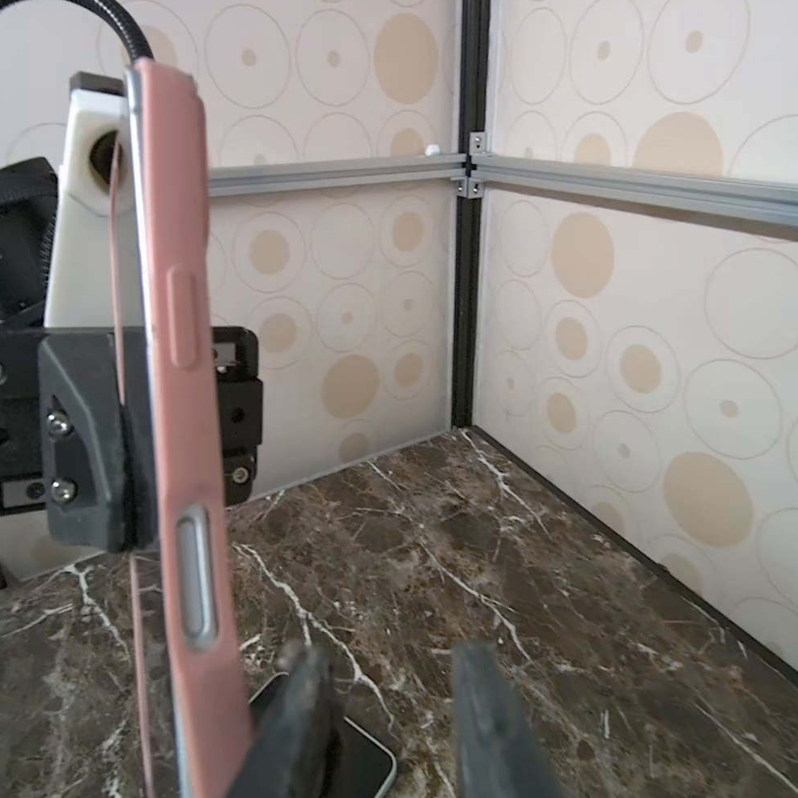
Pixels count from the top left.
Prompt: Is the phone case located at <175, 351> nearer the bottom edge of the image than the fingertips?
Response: no

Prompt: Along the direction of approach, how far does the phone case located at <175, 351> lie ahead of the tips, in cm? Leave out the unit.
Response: 2.3

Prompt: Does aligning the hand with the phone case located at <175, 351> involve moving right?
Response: no

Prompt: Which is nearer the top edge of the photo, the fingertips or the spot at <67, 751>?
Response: the fingertips

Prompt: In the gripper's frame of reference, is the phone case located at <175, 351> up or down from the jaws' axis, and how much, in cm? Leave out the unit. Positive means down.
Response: -4.7

